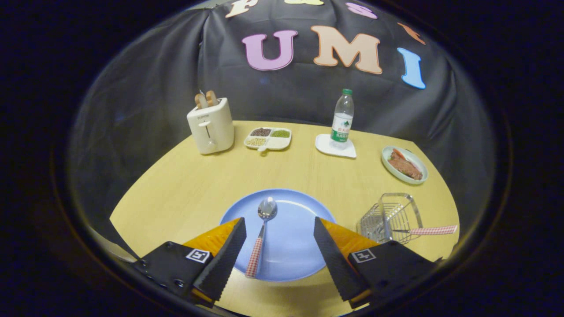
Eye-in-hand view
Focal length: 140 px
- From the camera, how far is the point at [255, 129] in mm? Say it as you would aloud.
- Five hundred fifty-four millimetres
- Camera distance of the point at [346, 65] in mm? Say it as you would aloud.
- Four hundred forty-one millimetres
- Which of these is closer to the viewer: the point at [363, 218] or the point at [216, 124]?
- The point at [363, 218]
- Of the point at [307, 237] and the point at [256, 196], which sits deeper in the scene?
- The point at [256, 196]
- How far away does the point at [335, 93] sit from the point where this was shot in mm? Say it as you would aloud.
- Five hundred fifty-five millimetres
